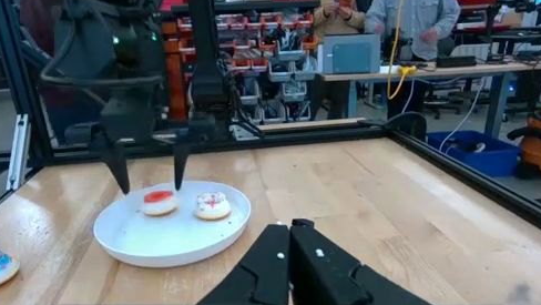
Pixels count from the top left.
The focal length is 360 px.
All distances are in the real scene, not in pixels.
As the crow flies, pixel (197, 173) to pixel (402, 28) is 2227 mm.
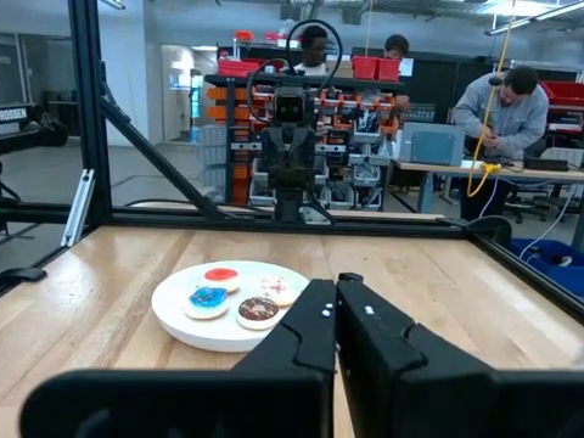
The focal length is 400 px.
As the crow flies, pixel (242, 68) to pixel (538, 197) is 2984 mm.
